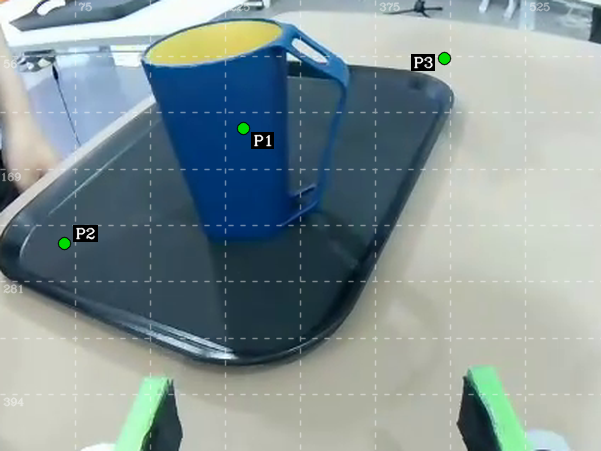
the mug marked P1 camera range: 261mm
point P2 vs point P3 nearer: point P2
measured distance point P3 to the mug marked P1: 349mm
